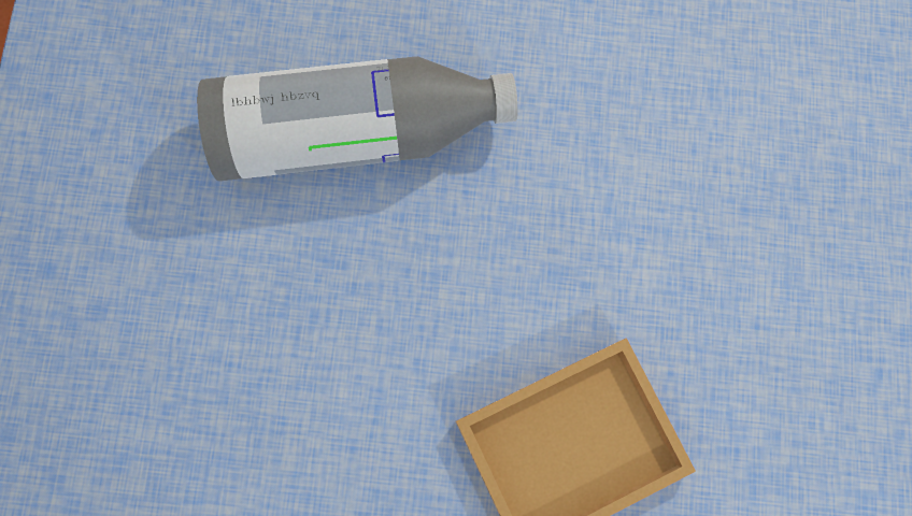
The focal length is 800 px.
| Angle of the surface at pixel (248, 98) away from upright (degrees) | 81 |
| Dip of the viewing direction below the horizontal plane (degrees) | 78 |
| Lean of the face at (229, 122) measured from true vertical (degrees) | 75 |
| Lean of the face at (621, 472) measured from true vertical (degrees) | 90 |
